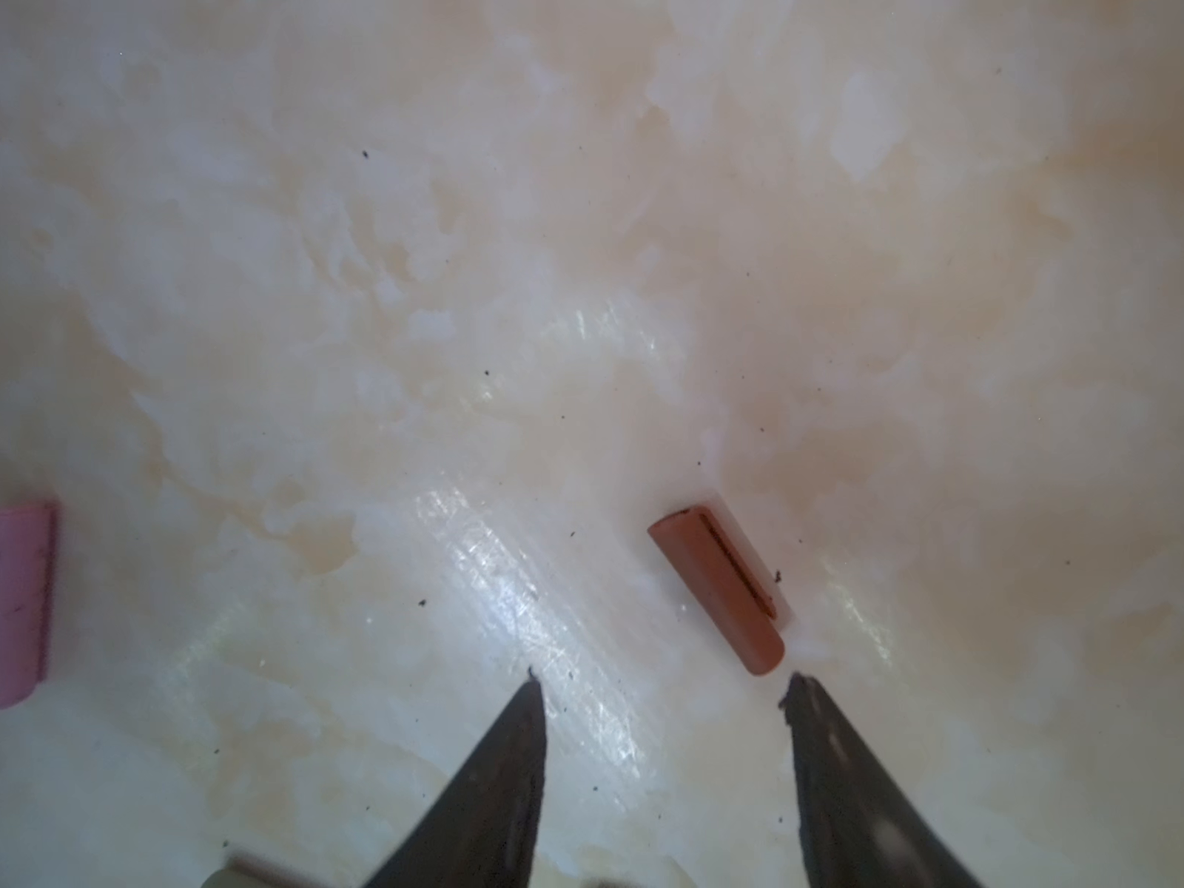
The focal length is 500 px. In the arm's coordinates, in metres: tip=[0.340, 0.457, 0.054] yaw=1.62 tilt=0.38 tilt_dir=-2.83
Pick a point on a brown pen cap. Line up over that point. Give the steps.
Brown pen cap: at (691, 538)
Where the gripper would land: (674, 614)
Offset right in the image ≈ 0.004 m
Offset up in the image ≈ 0.022 m
Image right, in the arm's axes = (cos(yaw), sin(yaw)) = (cos(1.62), sin(1.62)) = (-0.049, 0.999)
Image up, in the arm's axes = (-sin(yaw), cos(yaw)) = (-0.999, -0.049)
Move = offset right · image right + offset up · image up = 0.004 · (-0.049, 0.999) + 0.022 · (-0.999, -0.049) = (-0.022, 0.003) m
New position = tip + move = (0.340, 0.457) + (-0.022, 0.003) = (0.318, 0.460) m
Distance to move = √((-0.022)² + 0.003²) = 0.022 m
Lined up before moving (within 0.02 m)? 0.022 ≥ 0.02, so no
